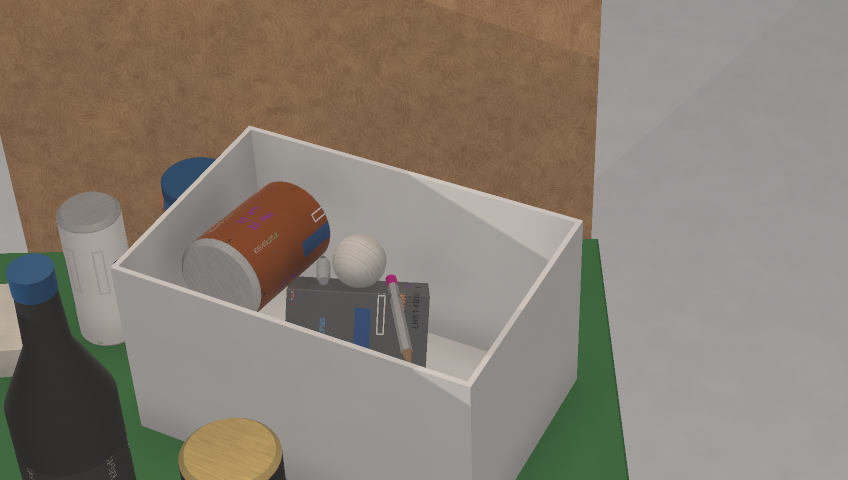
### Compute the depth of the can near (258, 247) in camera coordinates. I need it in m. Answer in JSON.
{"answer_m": 1.28}

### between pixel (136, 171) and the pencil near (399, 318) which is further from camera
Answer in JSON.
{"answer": "pixel (136, 171)"}

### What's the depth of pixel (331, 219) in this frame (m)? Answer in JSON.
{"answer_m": 1.40}

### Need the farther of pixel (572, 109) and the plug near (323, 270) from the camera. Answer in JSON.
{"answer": "pixel (572, 109)"}

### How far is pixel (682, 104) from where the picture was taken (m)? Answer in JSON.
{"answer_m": 3.14}

